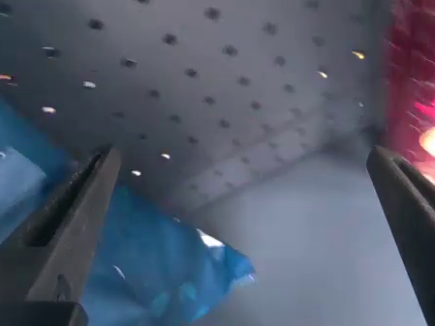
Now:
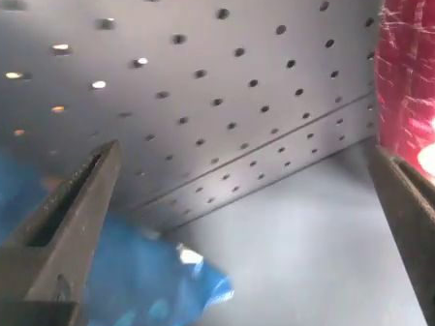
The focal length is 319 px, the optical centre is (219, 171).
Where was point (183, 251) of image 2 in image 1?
[202, 234]
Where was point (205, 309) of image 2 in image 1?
[230, 291]
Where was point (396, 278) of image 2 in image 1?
hidden
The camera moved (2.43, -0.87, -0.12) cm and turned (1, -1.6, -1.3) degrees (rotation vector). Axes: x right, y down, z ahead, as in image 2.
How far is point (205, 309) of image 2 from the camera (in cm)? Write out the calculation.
In image 1: (230, 291)
Lens distortion: small
Corrected for the turn = (230, 291) rotated by (-1, 1.6, 1.3) degrees = (236, 298)
Disparity in x = 236 - 205 = 31 px
Pixels from centre = 236 - 219 = 17 px
Depth = (focal length * move right - pixels from centre * move ahead) / disparity = (319 * 2.43 - 17 * (-0.12)) / 31 = (775.17 - (-2.04)) / 31 = 777.21 / 31 = 25.1 cm
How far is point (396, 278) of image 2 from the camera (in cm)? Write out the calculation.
In image 1: hidden, so can't triangulate
Depth: about 21.6 cm
